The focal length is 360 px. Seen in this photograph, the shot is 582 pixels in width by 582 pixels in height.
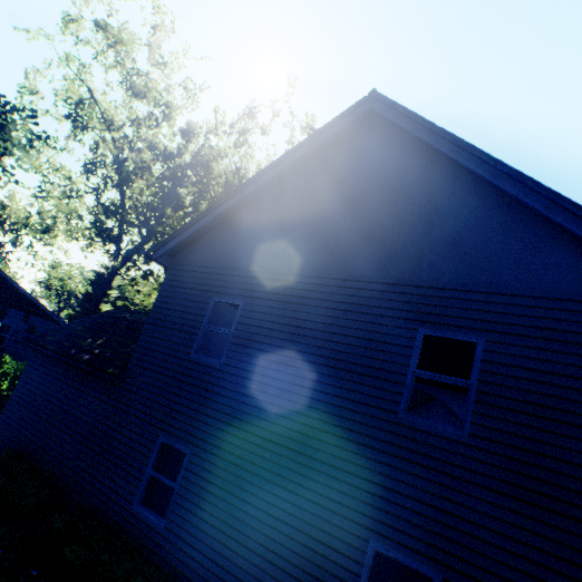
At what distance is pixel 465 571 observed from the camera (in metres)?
4.70

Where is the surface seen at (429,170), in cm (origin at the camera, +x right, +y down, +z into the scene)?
(286, -248, 768)

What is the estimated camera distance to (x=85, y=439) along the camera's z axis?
8.95 metres

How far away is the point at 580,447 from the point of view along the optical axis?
15.6ft

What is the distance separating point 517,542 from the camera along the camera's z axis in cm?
461

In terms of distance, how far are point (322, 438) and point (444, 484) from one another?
80.0 inches

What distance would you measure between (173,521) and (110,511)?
1.90 metres

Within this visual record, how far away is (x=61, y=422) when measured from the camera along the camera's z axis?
9654 mm

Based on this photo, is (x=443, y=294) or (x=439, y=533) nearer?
(x=439, y=533)

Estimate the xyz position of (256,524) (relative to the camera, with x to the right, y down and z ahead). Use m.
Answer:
(-0.62, 4.22, 6.15)

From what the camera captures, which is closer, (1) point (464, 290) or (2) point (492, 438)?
(2) point (492, 438)

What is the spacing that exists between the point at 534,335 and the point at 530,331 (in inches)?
3.0

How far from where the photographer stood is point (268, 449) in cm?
665

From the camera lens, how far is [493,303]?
6.02 m

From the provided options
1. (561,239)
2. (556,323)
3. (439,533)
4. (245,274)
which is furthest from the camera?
(245,274)

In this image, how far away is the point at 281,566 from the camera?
568 cm

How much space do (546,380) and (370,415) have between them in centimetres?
263

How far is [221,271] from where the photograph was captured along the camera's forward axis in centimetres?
924

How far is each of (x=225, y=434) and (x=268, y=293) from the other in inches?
126

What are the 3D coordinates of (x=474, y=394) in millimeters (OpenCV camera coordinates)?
(2844, 1614, 5561)

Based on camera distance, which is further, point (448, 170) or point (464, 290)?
point (448, 170)

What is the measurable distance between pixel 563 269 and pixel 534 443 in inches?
107

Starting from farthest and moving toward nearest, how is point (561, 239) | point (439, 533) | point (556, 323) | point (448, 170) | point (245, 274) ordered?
point (245, 274) > point (448, 170) > point (561, 239) > point (556, 323) > point (439, 533)
